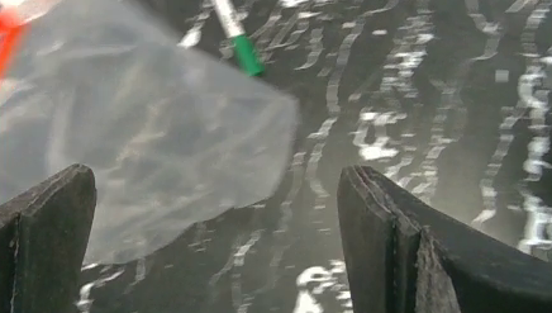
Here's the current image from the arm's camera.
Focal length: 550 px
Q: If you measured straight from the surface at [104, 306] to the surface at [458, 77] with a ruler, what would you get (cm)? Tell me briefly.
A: Around 33.5 centimetres.
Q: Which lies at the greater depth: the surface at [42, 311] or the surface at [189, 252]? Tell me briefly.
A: the surface at [189, 252]
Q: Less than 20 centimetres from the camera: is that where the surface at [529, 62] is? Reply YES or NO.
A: NO
